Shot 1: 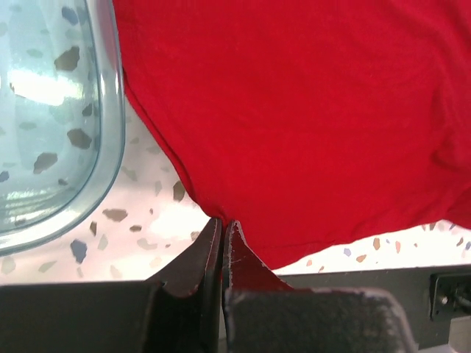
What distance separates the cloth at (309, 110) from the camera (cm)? 32.7
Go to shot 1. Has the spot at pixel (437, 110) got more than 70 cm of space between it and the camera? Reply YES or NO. NO
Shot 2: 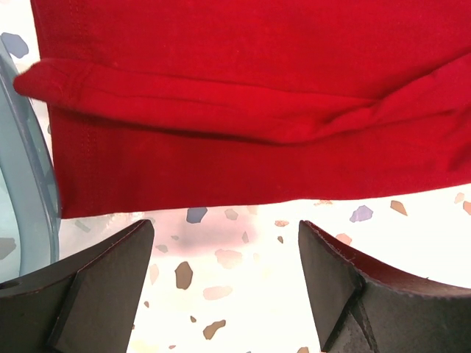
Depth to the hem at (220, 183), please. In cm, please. 19.3
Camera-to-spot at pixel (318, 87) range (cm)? 19.3
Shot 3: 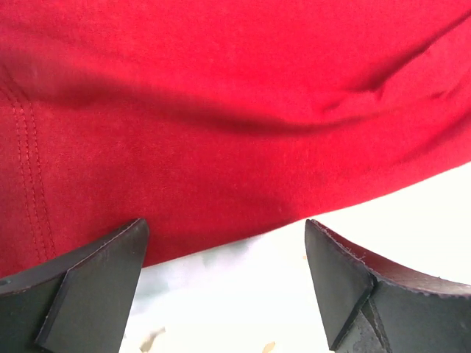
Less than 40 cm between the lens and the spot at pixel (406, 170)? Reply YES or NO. YES
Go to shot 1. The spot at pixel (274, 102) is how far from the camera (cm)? 31.1
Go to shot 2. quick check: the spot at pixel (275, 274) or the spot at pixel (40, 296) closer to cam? spot at pixel (40, 296)
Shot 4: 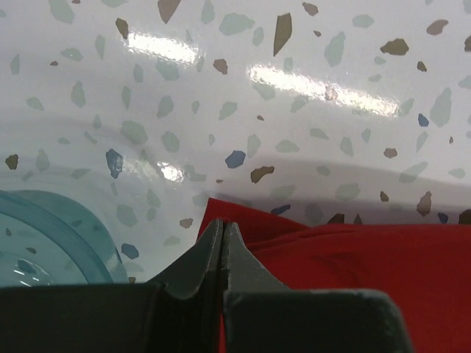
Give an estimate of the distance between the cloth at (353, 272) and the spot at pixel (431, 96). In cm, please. 14.5
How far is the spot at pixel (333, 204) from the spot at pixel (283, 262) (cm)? 6.0
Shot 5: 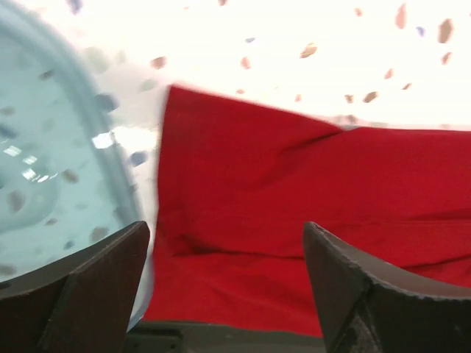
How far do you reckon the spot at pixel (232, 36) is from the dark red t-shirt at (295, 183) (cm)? 13.3
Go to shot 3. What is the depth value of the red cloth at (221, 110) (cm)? 14.6
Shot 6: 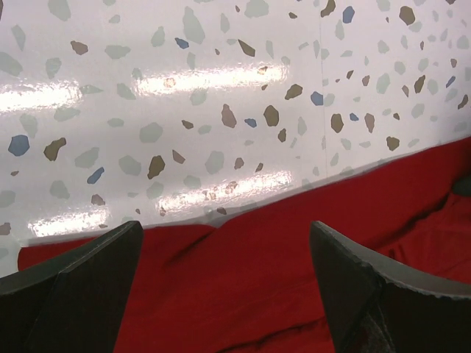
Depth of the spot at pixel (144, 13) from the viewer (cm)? 21.1
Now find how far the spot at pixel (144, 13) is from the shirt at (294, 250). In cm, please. 24.3
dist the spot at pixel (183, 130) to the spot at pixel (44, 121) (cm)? 9.9
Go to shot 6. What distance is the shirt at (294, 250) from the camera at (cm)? 28.7
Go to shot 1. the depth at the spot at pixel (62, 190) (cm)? 24.5
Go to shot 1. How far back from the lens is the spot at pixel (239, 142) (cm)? 30.0
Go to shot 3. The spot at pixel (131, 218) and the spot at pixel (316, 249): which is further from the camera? spot at pixel (131, 218)
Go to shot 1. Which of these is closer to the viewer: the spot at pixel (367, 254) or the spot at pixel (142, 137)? spot at pixel (142, 137)
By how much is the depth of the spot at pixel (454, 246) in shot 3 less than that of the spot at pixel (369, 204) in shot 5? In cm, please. 4.9
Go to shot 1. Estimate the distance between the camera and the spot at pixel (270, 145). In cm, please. 31.3
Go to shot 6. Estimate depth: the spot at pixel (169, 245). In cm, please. 24.7
